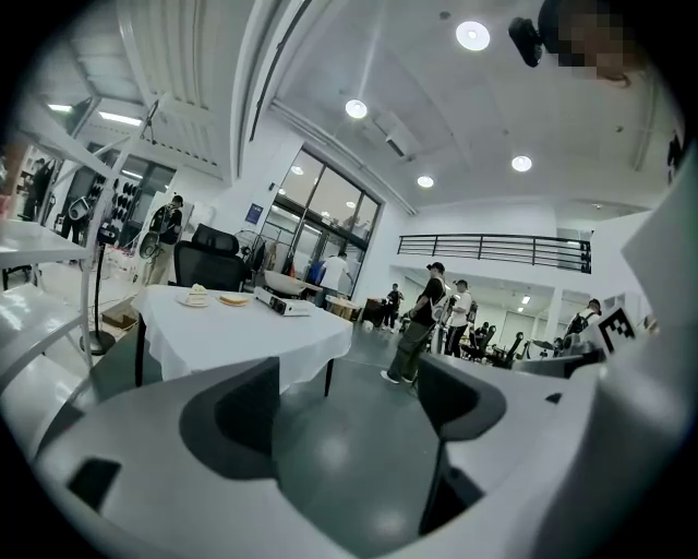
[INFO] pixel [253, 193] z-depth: 3.32 m
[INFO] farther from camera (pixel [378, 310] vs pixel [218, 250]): pixel [378, 310]
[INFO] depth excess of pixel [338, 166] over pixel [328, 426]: 3.71 m
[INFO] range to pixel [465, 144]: 3.11 m
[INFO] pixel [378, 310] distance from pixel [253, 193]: 4.86 m
